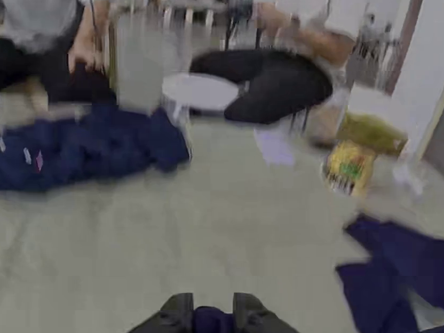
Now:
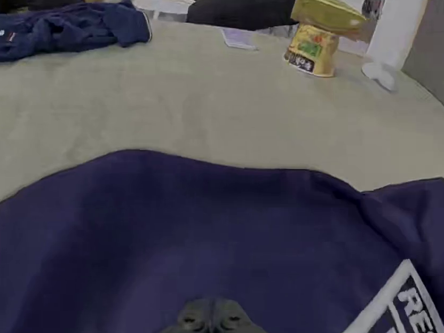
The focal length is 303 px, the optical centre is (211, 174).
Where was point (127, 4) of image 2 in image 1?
[161, 112]
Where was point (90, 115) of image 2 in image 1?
[158, 296]
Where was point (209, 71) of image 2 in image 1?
[258, 211]
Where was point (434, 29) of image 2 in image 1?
out of view
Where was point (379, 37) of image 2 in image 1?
[394, 110]
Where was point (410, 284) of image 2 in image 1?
out of view
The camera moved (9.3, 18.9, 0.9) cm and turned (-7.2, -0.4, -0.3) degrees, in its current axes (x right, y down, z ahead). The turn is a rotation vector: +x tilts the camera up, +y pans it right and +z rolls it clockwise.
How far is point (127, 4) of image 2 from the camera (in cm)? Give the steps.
Match in image 1: (161, 112)
Lens distortion: too large to triangulate
Estimated depth ≈ 64.3 cm
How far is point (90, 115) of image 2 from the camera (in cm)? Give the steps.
Match in image 1: (158, 296)
Lens distortion: too large to triangulate
Estimated depth ≈ 37.9 cm
